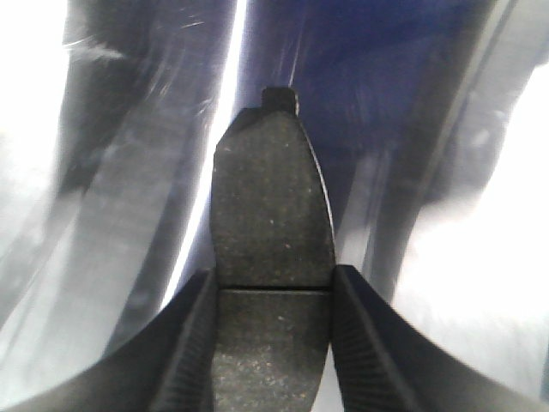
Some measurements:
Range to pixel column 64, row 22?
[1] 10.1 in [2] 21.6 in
1
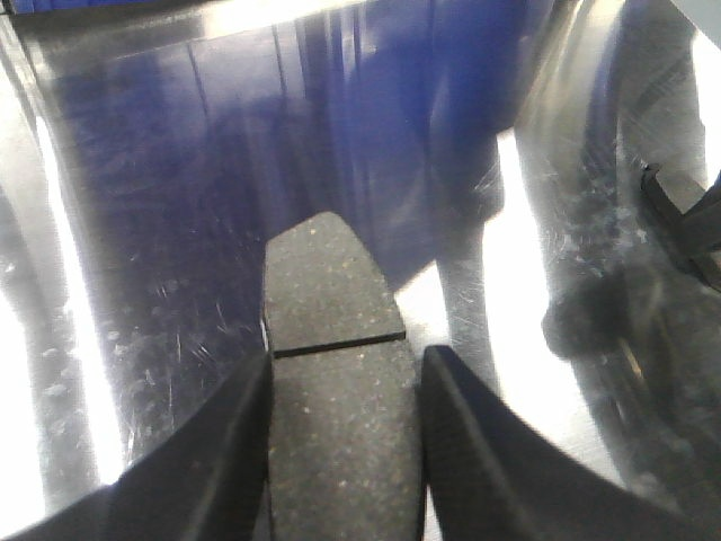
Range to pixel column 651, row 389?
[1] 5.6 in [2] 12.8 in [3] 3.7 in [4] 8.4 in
2
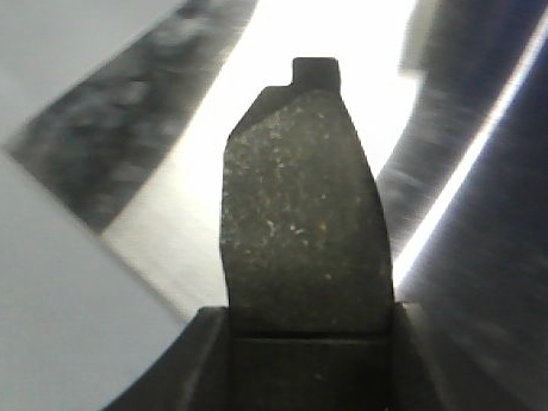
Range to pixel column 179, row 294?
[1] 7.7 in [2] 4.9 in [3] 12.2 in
3
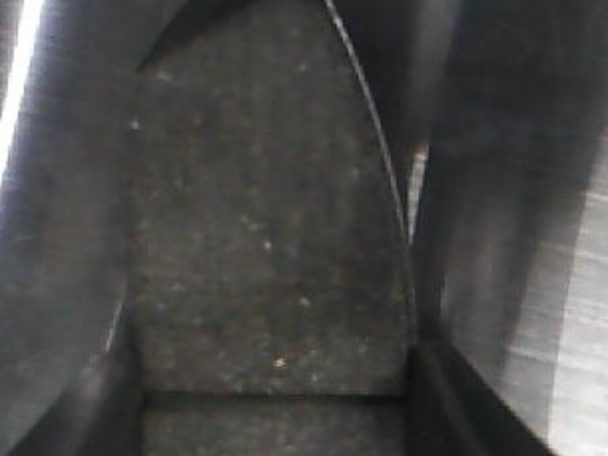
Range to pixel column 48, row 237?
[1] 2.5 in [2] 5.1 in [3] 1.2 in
2
